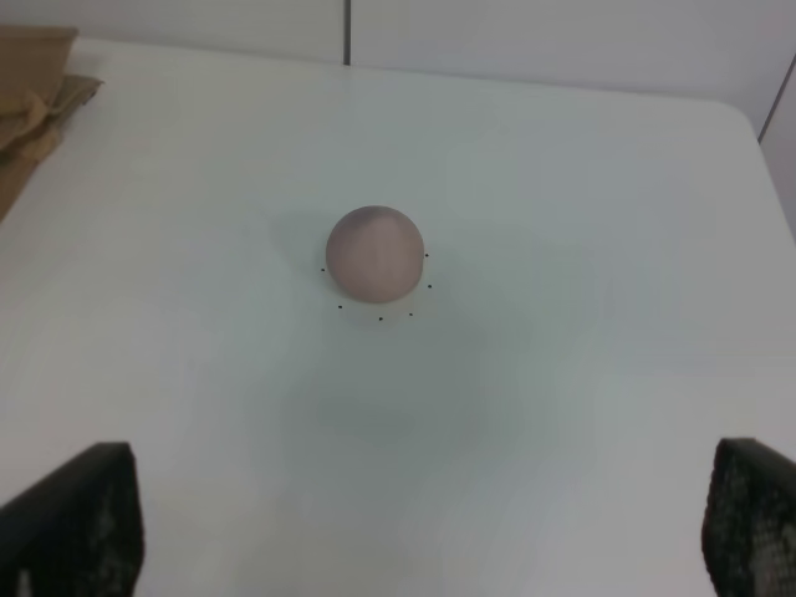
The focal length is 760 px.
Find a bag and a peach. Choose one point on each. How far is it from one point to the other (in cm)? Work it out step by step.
Bag: at (32, 87), depth: about 61.6 cm
Peach: at (376, 255), depth: about 48.3 cm
Difference in the image plane: about 31.4 cm
Depth difference = 61.6 - 48.3 = 13.3 cm
Straight-line distance = sqrt(difference in the image plane^2 + depth difference^2) = sqrt(31.4^2 + 13.3^2) = 34.1 cm
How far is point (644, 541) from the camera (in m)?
0.412
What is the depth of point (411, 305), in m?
0.515
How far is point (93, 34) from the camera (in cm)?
71.3
